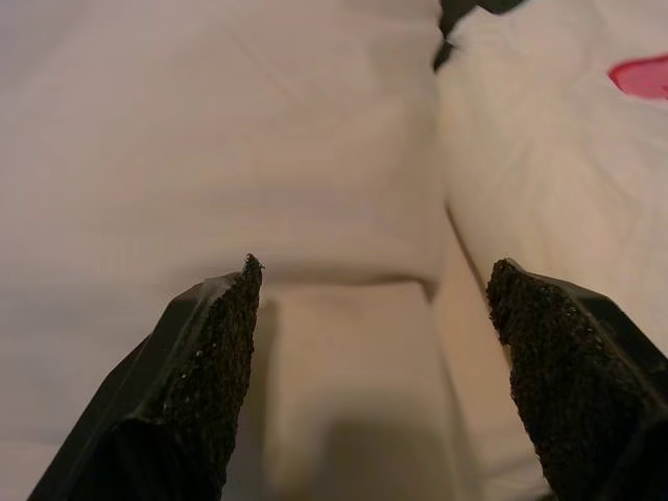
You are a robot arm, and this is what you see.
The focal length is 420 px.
Tell me the depth offset from the point at <269, 70> to the point at <603, 26>. In inches, please. Reply in plain English.
=> The point at <603, 26> is more remote from the camera than the point at <269, 70> by 6.0 in.
How far is the point at <526, 140> from me, looking through this camera in inches? Reply in plain English.
=> From the lens, the point at <526, 140> is about 10.6 in away.
So how far away from us is the point at <619, 32> in this picture in inches? Reply in plain English.
=> The depth at the point at <619, 32> is 12.4 in.
In terms of distance to the camera, which is greater: the point at <164, 452> or the point at <133, 228>? Reply in plain English.
=> Comparing how far the point at <164, 452> and the point at <133, 228> are from the camera, the farther is the point at <133, 228>.
